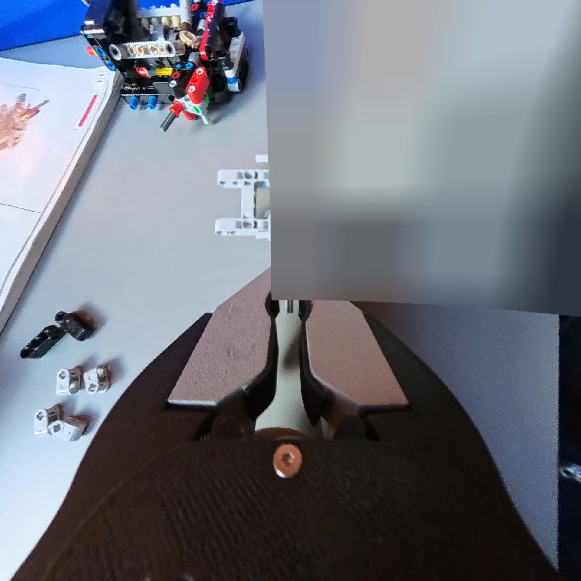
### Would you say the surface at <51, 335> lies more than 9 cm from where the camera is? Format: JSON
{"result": true}

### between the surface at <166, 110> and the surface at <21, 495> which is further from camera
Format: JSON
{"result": "surface at <166, 110>"}

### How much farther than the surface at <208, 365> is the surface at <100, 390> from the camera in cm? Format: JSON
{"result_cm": 6.7}

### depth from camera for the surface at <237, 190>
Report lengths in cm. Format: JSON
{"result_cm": 17.2}

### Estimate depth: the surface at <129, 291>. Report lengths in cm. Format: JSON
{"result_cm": 16.1}

